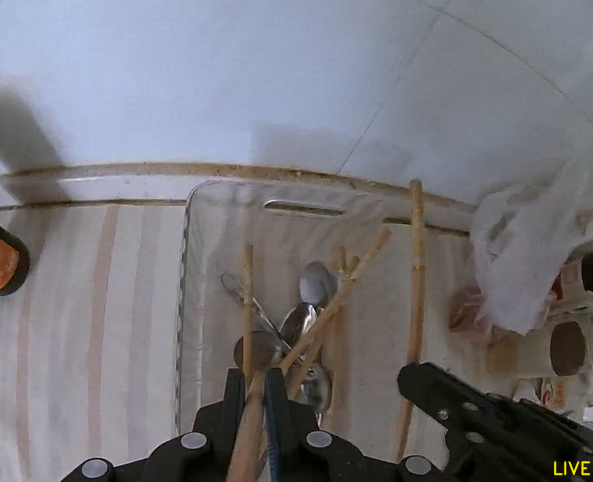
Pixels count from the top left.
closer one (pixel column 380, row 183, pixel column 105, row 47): pixel column 105, row 47
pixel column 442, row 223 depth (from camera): 35.5 cm
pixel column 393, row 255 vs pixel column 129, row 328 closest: pixel column 129, row 328
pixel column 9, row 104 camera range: 15.0 cm
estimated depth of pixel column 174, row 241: 28.4 cm
